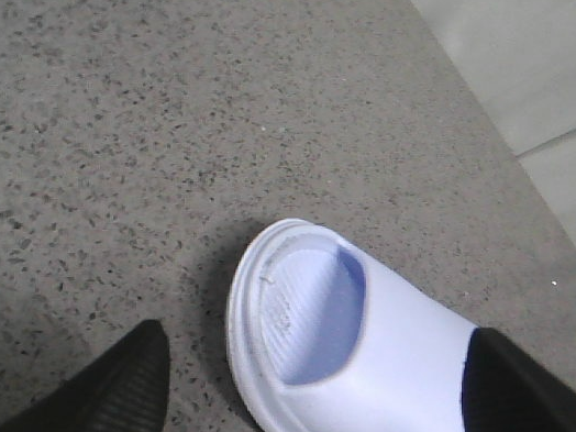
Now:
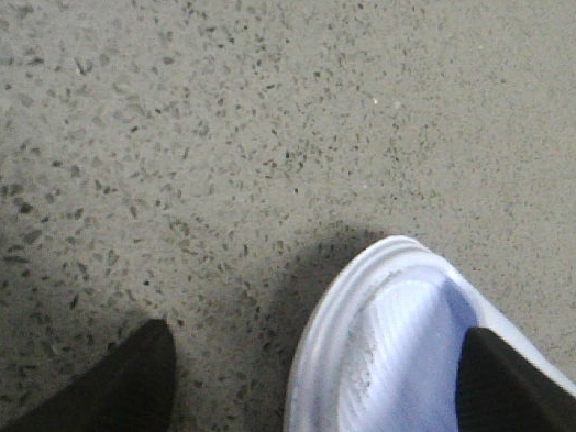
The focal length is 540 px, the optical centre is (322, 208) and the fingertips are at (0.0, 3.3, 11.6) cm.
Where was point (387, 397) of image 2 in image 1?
[305, 335]
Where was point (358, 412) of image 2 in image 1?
[283, 344]
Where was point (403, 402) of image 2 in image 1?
[318, 336]
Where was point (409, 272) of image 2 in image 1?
[303, 239]
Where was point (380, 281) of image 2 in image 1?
[280, 246]
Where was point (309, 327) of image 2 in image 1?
[232, 285]
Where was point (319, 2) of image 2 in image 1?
[204, 63]
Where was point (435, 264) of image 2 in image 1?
[324, 234]
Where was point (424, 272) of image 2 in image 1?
[317, 240]
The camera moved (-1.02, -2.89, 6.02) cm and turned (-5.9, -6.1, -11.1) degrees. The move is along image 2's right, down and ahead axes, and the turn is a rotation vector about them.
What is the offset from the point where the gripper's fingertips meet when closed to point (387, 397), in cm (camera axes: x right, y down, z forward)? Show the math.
Match in image 1: (305, 335)
Lens distortion: small
Corrected for the turn = (305, 335) rotated by (5.9, 6.1, 11.1) degrees = (344, 278)
Parallax in y = 278 − 397 = -119 px
Pixels from centre = 278 − 208 = 70 px
Depth = (focal length × move down − pixels from centre × move ahead) / parallax = (540 × (-2.89) − 70 × 6.02) / (-119) = (-1560.6 − 421.4) / (-119) = -1982 / (-119) = 16.7 cm
Right of the camera = (x − centre x) × depth / focal length = (387 − 322) × 16.7 / 540 = 2.0 cm
Down from the camera = (y − centre y) × depth / focal length = (397 − 208) × 16.7 / 540 = 5.8 cm
From the fingertips = (right, down, depth) − fingertips = (2.0, 5.8, 16.7) − (0.0, 3.3, 11.6) = (2.0, 2.5, 5.1) cm
Is that point where the fingertips would close? no
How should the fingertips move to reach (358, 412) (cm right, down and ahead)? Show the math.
Match in image 1: (283, 344)
Lens distortion: small
Corrected for the turn = (283, 344) rotated by (5.9, 6.1, 11.1) degrees = (321, 282)
Parallax in y = 282 − 412 = -130 px
Pixels from centre = 282 − 208 = 74 px
Depth = (focal length × move down − pixels from centre × move ahead) / parallax = (540 × (-2.89) − 74 × 6.02) / (-130) = (-1560.6 − 445.48) / (-130) = -2006.08 / (-130) = 15.4 cm
Right of the camera = (x − centre x) × depth / focal length = (358 − 322) × 15.4 / 540 = 1.0 cm
Down from the camera = (y − centre y) × depth / focal length = (412 − 208) × 15.4 / 540 = 5.8 cm
From the fingertips = (right, down, depth) − fingertips = (1.0, 5.8, 15.4) − (0.0, 3.3, 11.6) = (1.0, 2.5, 3.8) cm
Is that point where the fingertips would close? no
